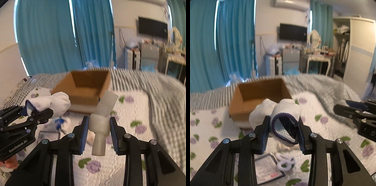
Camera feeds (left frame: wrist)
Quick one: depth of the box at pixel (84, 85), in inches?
Looks like 19.7 inches.

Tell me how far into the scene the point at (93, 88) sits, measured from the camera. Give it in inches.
The camera is 18.9 inches from the point at (93, 88).

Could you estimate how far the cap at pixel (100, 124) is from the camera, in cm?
Estimated at 11.3 centimetres.

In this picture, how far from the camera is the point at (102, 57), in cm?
Around 206.8 centimetres.

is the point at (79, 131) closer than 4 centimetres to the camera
No.

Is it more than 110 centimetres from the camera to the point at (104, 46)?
Yes.

